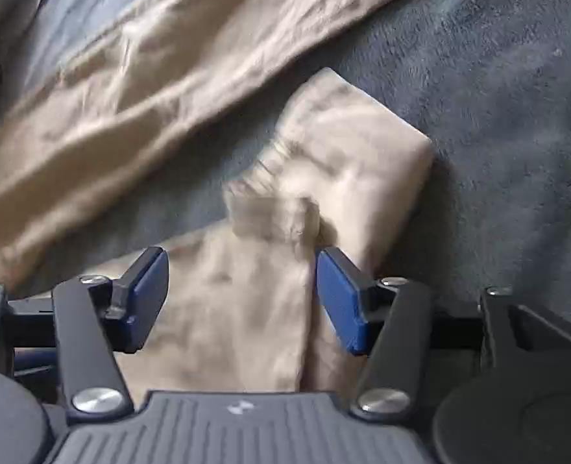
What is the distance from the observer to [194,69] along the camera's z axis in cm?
27.6

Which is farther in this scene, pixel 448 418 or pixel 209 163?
pixel 209 163

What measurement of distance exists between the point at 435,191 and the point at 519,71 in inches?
2.37

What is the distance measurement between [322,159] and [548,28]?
111 millimetres

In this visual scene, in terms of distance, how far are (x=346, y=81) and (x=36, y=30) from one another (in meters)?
0.47

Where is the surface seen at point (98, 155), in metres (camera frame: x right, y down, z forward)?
(-0.123, -0.049, 0.299)

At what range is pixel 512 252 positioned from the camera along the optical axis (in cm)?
15.8

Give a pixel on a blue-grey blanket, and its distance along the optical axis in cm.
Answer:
[557,4], 16.5 cm

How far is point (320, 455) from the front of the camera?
5.5 cm

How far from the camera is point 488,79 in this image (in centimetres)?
17.7

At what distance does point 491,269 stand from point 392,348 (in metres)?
0.10

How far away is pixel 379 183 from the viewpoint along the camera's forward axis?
160 millimetres

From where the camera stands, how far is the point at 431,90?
0.19 m

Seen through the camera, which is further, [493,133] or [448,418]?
[493,133]

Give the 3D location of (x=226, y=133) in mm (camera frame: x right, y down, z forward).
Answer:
(-32, -52, 253)

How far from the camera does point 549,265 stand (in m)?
0.15

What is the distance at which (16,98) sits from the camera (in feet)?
1.54

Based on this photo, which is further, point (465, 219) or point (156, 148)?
point (156, 148)
